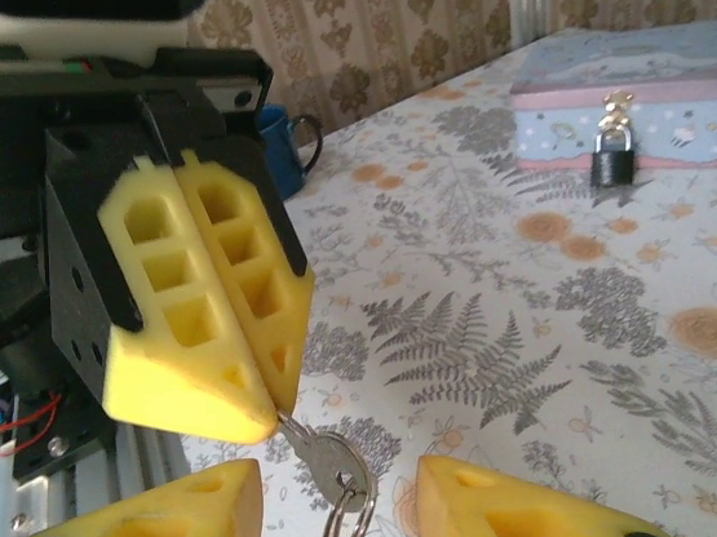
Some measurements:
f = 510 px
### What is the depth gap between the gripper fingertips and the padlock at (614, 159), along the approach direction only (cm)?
roughly 35.0 centimeters

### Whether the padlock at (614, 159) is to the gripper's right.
yes

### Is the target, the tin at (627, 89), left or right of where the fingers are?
right

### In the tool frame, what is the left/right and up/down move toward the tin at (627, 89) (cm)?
right: 23.6 centimeters, up: 4.8 centimeters

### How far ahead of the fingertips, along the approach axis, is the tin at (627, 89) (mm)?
roughly 357 millimeters

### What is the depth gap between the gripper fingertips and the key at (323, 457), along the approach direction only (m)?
roughly 0.011 meters

